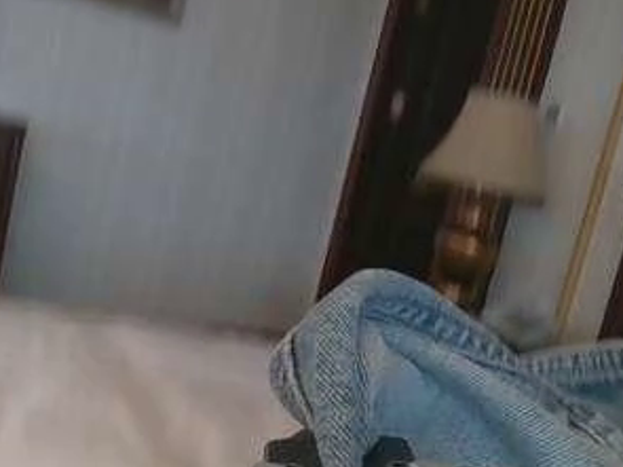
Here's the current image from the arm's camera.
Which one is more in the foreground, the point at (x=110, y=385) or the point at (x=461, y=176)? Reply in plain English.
It looks like the point at (x=110, y=385) is nearer.
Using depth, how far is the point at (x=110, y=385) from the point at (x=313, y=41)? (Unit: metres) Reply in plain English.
2.88 m or so.
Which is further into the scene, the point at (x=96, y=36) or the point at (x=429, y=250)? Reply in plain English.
The more distant is the point at (x=429, y=250).
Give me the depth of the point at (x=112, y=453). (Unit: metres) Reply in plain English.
Its depth is about 0.99 m.
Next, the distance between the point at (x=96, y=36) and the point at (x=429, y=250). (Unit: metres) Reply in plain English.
~1.79 m
